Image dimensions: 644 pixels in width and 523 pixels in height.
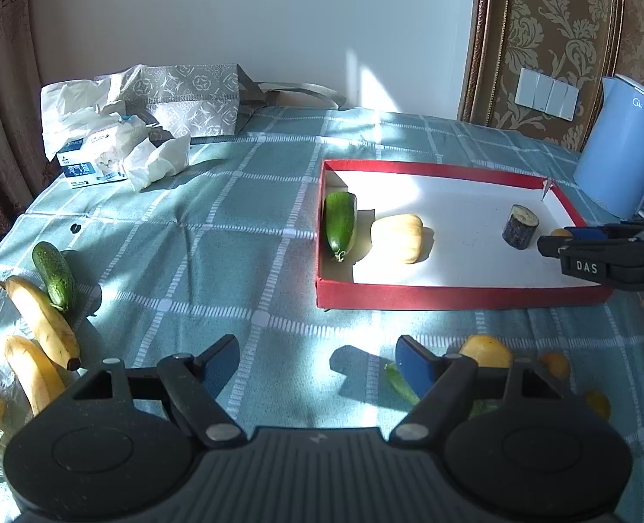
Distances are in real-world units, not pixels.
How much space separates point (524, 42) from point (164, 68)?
703 mm

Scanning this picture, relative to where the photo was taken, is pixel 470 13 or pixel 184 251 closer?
pixel 184 251

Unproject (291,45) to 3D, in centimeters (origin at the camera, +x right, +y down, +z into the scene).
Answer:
(-6.9, -50.1, 62.5)

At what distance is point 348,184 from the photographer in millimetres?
371

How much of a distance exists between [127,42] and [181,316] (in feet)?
2.744

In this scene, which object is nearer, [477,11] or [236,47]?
[477,11]

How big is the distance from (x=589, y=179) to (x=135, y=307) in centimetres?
66.8

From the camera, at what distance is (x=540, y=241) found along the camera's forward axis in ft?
0.791

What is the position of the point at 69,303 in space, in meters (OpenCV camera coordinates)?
(-0.229, 0.038, 0.226)

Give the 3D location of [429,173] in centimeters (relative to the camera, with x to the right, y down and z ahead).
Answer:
(13.0, -10.7, 36.6)

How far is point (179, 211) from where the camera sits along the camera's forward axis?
341 mm

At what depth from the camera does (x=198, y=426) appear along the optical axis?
61mm

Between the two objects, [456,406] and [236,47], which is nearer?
[456,406]

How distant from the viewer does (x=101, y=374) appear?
0.248ft

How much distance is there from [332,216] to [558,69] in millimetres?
687

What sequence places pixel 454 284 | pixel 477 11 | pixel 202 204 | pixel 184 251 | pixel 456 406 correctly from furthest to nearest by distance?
pixel 477 11
pixel 202 204
pixel 184 251
pixel 454 284
pixel 456 406

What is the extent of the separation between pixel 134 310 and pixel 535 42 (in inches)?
32.84

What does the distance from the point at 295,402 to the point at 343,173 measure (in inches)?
10.34

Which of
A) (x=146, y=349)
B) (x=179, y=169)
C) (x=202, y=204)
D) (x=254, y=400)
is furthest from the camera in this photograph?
(x=179, y=169)

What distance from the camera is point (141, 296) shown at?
10.11 inches

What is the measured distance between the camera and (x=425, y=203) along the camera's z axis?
35.1 centimetres

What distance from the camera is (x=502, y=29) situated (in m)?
0.453

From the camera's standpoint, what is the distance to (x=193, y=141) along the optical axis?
0.474 meters
